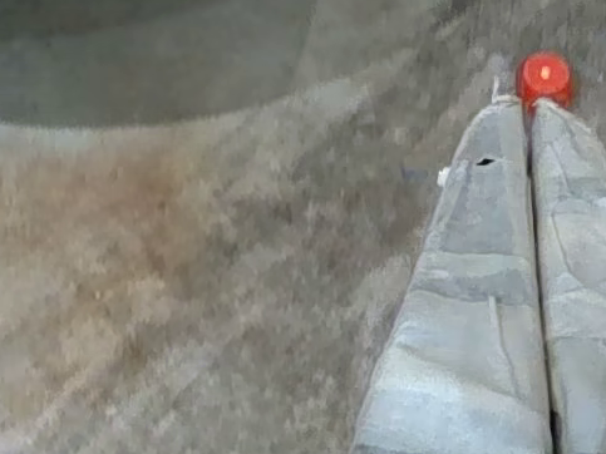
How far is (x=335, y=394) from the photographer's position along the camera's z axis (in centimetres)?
72.5

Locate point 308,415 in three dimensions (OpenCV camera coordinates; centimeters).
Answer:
(0.8, 16.2, 72.1)

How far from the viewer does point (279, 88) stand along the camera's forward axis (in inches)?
33.96

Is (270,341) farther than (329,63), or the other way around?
(329,63)

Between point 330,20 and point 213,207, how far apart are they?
0.25 meters

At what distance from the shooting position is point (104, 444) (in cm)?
73.6

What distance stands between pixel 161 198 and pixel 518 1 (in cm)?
43.9

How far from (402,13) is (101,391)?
48.8cm

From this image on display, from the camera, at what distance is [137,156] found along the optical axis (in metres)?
0.85

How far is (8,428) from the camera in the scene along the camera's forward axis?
754mm

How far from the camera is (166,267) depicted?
79.6 cm

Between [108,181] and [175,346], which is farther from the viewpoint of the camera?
[108,181]

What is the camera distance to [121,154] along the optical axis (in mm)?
853

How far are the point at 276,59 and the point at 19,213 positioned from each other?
29.4cm

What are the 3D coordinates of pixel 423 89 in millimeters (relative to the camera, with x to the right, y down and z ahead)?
(128, -144, 841)

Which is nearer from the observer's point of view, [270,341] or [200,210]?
[270,341]

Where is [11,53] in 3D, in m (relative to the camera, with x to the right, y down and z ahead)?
(-0.305, -0.188, 0.923)

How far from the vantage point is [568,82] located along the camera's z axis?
772 millimetres

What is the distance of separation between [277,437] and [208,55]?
1.345 feet

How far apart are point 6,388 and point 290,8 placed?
1.542 feet

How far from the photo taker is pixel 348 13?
0.89 meters
